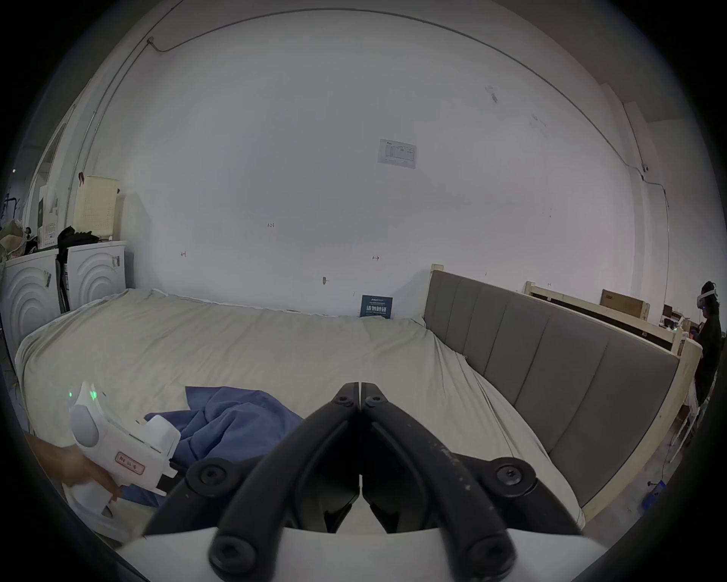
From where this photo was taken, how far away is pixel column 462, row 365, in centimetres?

Pixel column 462, row 365 sits 62.6 cm from the camera.

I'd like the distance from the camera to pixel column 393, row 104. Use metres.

Looking through the camera, pixel column 393, row 104 is about 1.001 m away.

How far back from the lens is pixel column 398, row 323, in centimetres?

The camera is separated from pixel column 398, row 323 by 111.1 cm.

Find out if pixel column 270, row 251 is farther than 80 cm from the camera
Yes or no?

yes

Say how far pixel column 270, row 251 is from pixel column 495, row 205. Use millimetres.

The distance of pixel column 270, row 251 from pixel column 495, row 205 is about 1438 mm.

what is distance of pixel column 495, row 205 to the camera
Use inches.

In this image, the depth of pixel column 495, row 205 is roughly 46.3 in.

